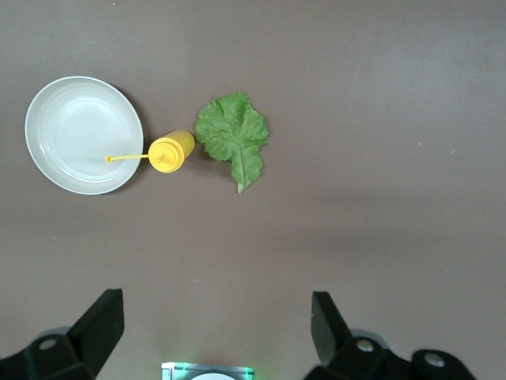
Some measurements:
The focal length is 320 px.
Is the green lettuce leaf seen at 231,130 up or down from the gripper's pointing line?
up

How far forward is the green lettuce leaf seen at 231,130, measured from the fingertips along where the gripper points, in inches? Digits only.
15.8

